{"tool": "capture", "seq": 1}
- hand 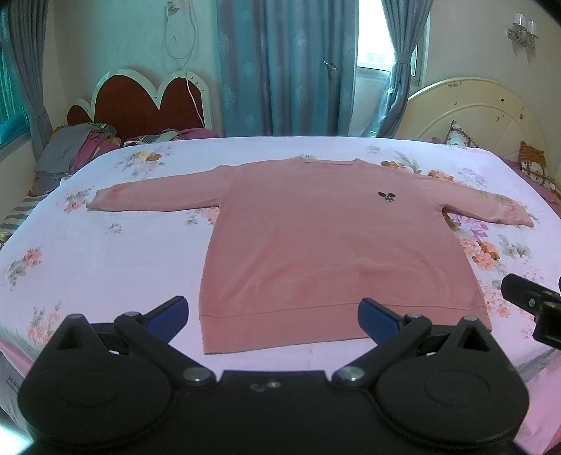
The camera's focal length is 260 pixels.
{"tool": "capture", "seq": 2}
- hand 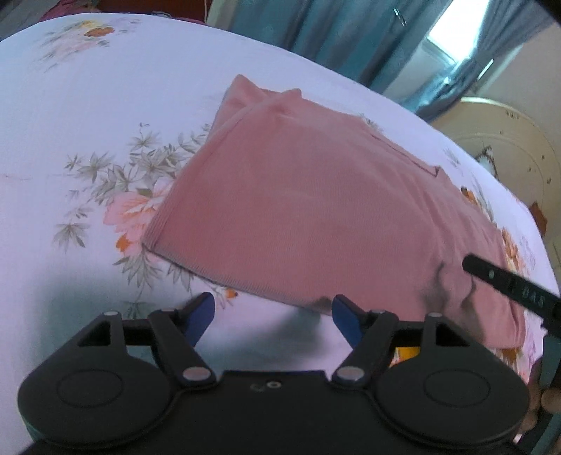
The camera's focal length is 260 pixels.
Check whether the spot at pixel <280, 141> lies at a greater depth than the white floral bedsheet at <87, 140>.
Yep.
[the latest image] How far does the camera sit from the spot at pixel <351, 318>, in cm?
11.6 cm.
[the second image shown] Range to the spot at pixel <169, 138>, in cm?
20.7 cm.
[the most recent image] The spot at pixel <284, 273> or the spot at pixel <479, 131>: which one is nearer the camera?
The spot at pixel <284, 273>.
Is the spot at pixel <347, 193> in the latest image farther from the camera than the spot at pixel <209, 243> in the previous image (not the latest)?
Nope.
